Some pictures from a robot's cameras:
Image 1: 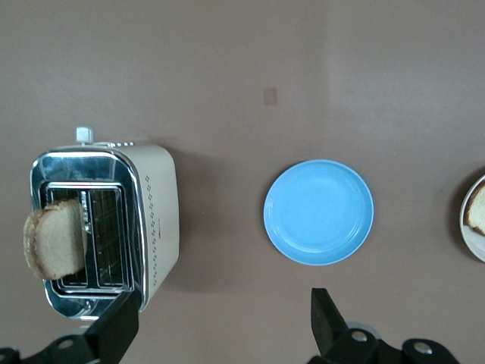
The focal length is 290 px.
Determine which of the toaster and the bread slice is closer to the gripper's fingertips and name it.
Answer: the toaster
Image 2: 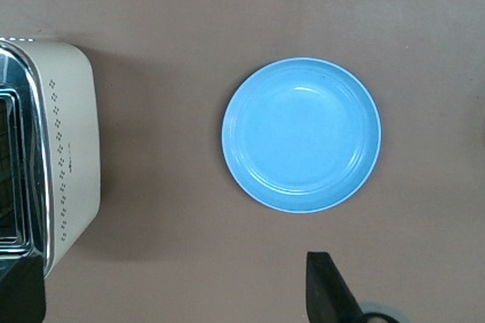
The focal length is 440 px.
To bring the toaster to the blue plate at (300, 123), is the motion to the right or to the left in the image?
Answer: right
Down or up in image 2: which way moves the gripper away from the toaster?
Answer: down
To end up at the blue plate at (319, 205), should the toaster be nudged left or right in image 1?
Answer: right
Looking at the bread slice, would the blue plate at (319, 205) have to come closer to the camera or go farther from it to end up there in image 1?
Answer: closer
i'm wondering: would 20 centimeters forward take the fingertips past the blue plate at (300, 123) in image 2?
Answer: nope
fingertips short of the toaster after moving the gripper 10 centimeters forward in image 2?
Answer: yep
